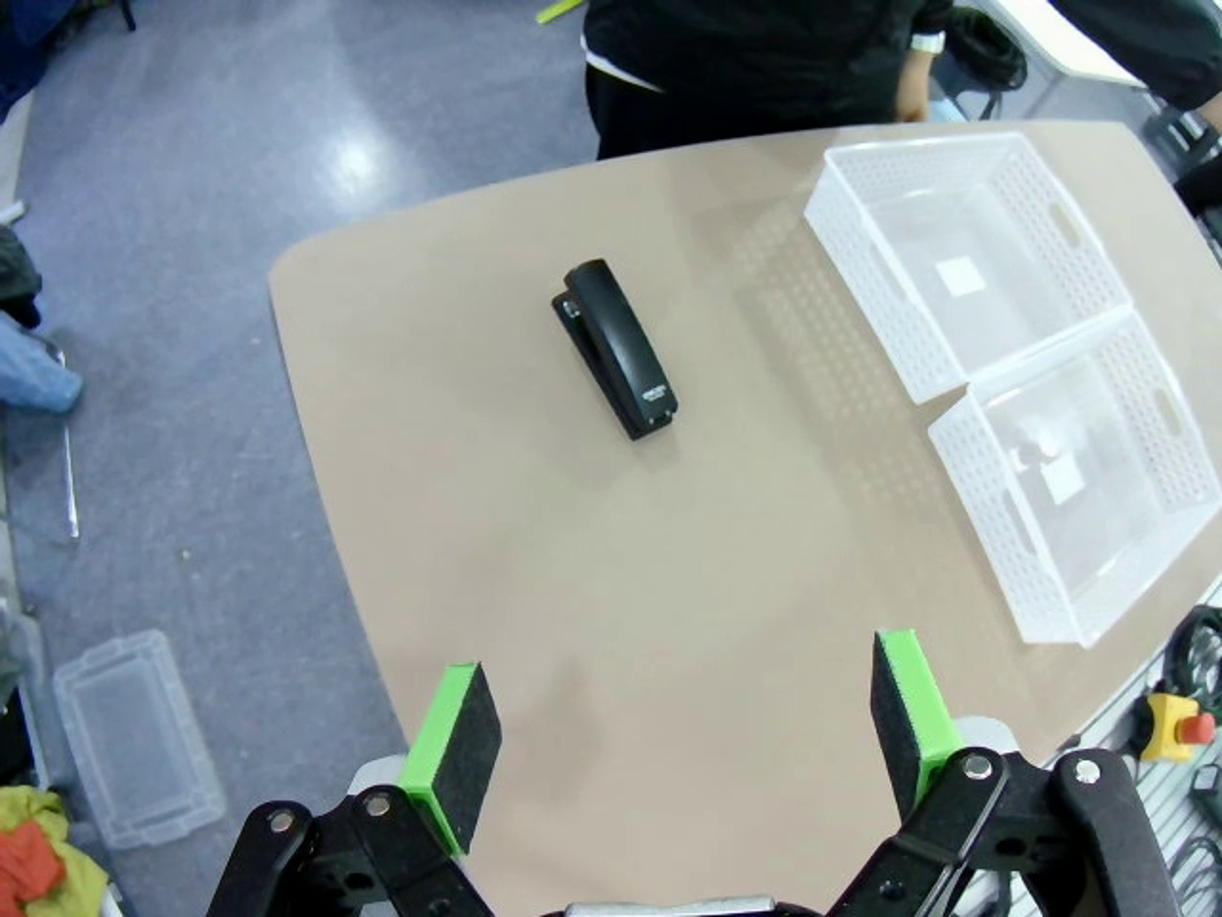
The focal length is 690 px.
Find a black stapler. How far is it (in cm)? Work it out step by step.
Position in the image: (596, 314)
Edges: (571, 269), (658, 429)
Apparent size = sqrt((658 - 571)**2 + (429 - 269)**2) = 182 px
Real size ~ 11.9 cm
Depth = focal length * real size / apparent size = 690 * 11.9 / 182 = 45.1 cm
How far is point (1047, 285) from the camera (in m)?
0.60
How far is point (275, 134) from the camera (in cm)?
156.4
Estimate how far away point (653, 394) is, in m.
0.44
